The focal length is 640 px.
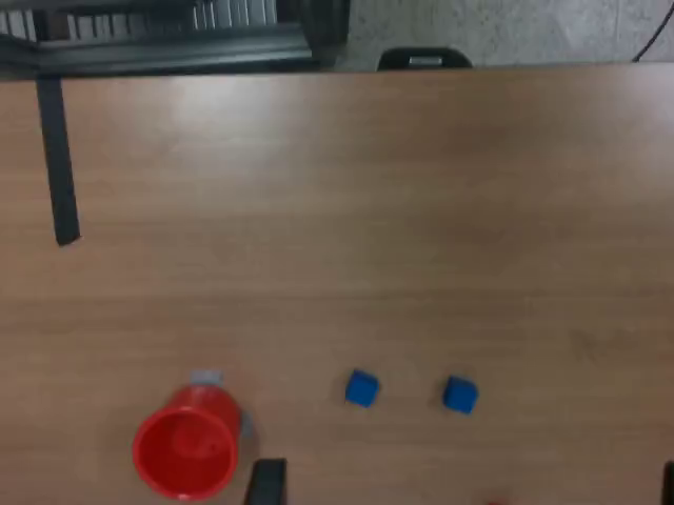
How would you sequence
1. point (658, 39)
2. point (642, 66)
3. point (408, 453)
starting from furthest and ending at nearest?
point (658, 39) → point (408, 453) → point (642, 66)

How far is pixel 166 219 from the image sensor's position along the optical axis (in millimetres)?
623

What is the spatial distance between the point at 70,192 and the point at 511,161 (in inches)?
16.55

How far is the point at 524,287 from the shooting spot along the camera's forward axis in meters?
0.63

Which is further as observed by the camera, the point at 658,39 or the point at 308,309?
the point at 658,39

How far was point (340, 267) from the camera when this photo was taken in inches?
24.85

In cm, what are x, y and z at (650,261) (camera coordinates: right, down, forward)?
(30.3, 0.7, 62.7)

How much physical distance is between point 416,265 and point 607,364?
0.22 m

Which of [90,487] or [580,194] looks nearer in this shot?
[580,194]

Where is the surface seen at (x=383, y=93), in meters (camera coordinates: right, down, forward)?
(0.045, -0.150, 0.599)

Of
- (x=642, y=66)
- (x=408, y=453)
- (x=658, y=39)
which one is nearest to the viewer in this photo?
(x=642, y=66)

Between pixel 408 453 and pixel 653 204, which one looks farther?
pixel 408 453

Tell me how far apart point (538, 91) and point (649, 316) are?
24.7cm

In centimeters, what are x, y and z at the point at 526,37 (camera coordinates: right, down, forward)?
(37.8, -43.3, 129.3)

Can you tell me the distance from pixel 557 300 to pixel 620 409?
0.441 feet

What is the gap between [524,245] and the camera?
625 mm

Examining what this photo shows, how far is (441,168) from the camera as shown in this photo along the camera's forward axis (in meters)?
0.61

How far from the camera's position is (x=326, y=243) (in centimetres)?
62.6

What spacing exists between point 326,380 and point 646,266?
1.087 feet

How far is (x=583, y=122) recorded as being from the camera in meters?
0.60

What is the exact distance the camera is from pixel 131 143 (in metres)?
0.61

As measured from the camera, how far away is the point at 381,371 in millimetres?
652

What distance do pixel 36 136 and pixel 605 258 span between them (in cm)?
55.3
